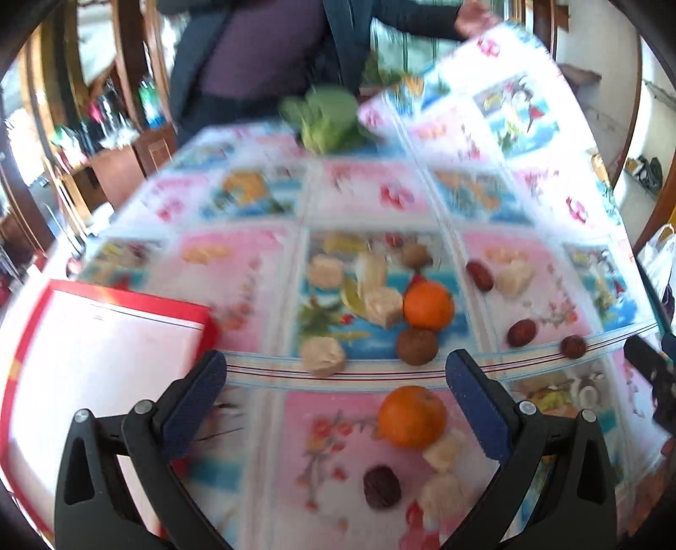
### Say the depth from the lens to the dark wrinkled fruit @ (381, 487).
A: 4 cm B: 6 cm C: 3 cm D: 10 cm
D

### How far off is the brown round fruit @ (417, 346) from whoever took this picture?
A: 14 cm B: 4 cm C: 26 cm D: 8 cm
A

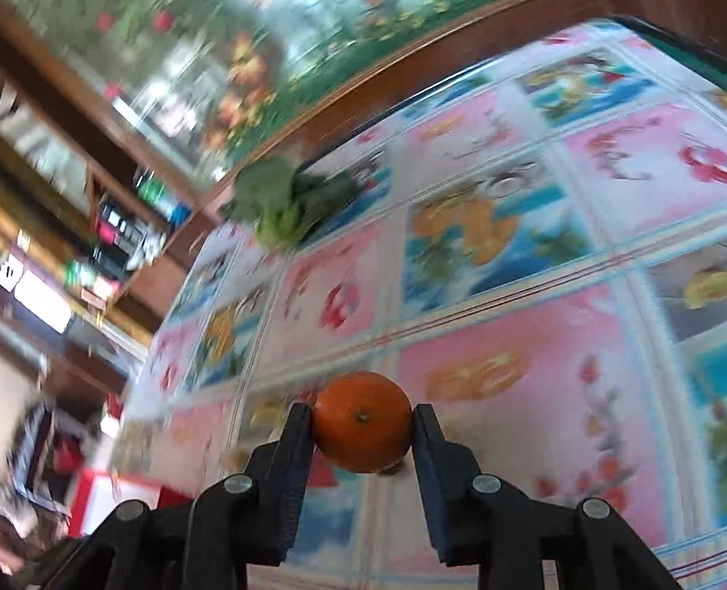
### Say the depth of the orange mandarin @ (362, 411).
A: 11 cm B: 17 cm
A

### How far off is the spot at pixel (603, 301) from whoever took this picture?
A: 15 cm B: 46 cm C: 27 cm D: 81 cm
A

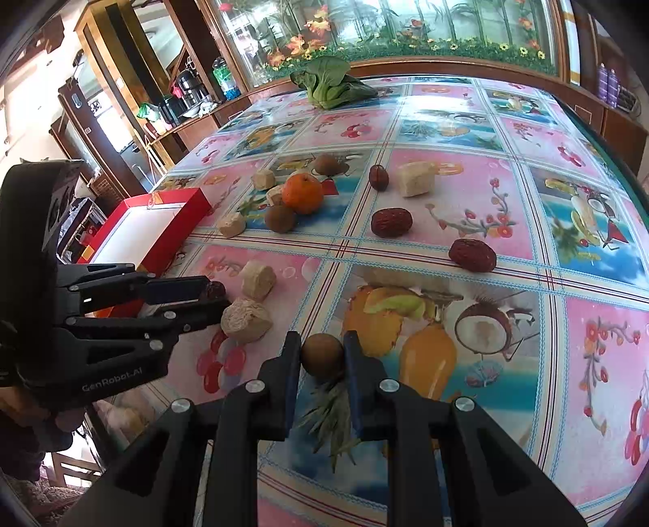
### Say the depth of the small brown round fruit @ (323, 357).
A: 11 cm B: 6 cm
A

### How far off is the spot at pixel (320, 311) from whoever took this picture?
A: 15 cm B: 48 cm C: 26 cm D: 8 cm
A

